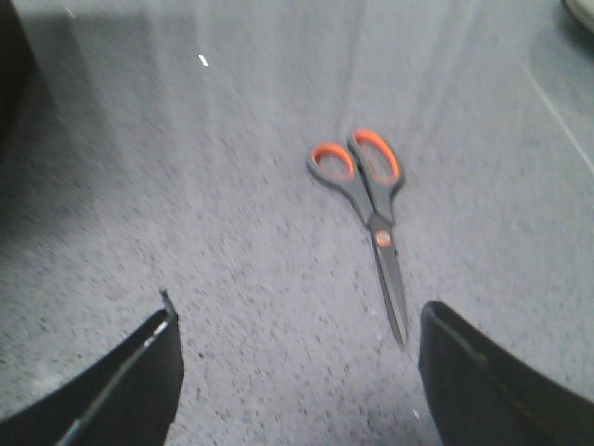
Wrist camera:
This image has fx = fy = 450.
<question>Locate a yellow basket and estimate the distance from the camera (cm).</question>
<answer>Can't see any yellow basket</answer>
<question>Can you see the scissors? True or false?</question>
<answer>True</answer>
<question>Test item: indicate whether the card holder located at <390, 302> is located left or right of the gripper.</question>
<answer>No card holder in this image</answer>
